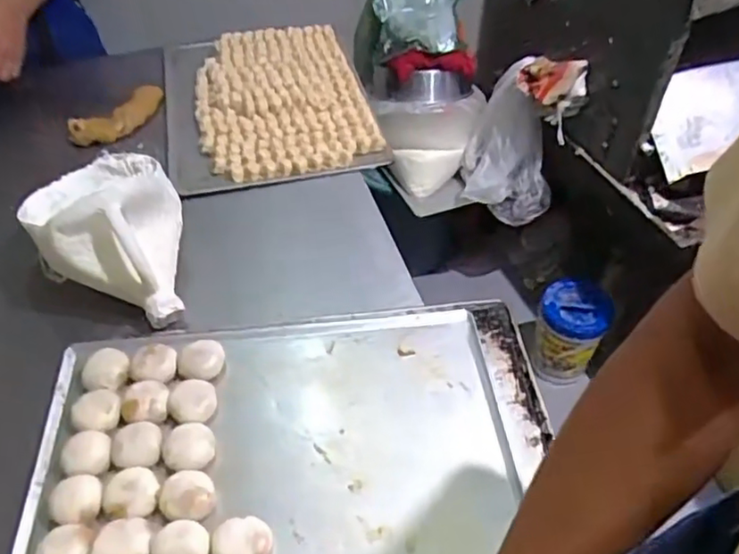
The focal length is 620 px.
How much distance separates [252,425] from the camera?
64.4 cm

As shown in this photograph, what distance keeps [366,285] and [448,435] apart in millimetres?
270

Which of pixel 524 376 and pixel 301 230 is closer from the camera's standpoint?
pixel 524 376

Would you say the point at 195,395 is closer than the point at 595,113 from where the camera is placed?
Yes

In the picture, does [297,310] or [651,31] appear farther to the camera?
[651,31]

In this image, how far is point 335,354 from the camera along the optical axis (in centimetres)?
69.8

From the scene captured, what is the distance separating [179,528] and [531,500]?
324 millimetres

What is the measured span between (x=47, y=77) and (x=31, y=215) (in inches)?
21.82

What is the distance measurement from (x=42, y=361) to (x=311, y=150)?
1.627 feet

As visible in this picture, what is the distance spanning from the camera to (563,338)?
158.5 cm

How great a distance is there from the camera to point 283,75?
1110mm

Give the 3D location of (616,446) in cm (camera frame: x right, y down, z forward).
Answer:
(14.4, 9.9, 36.4)

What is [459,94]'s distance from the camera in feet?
5.48

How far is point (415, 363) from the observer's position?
69.4cm

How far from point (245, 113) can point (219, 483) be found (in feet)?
2.17

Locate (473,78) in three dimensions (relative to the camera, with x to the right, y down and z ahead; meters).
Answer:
(0.272, -0.520, 1.643)

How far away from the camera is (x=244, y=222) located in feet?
2.94

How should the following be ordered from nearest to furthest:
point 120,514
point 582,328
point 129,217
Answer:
point 120,514 < point 129,217 < point 582,328

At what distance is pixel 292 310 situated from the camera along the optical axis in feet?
2.55

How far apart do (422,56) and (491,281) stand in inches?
29.15

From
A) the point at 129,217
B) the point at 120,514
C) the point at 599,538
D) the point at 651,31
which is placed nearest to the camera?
the point at 599,538

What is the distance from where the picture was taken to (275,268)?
0.83 meters

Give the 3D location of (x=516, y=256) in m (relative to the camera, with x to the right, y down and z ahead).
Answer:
(0.465, -0.065, 1.979)
